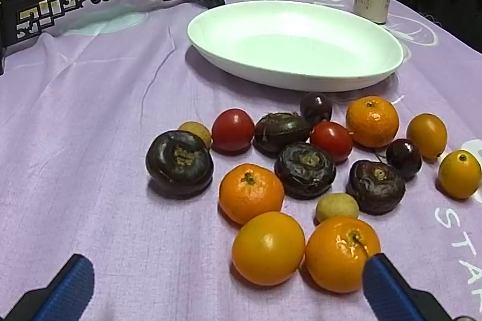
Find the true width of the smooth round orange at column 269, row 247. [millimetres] About 35 millimetres.
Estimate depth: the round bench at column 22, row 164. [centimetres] About 23.7 centimetres.
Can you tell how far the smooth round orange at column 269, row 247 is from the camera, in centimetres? About 15.4 centimetres.
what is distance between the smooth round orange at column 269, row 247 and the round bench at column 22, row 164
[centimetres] About 21.0 centimetres.
